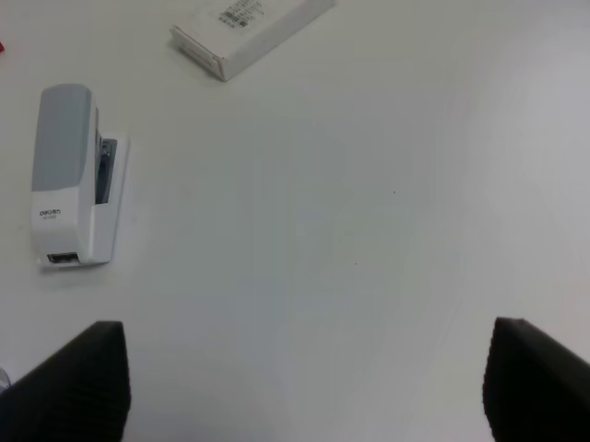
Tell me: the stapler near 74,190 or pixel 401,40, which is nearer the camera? the stapler near 74,190
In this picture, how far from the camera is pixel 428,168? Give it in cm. 44.7 cm
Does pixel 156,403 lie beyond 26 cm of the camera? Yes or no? yes
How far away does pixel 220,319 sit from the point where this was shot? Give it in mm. 399 mm
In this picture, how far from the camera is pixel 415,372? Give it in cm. 36.3 cm
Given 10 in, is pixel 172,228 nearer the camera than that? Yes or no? no
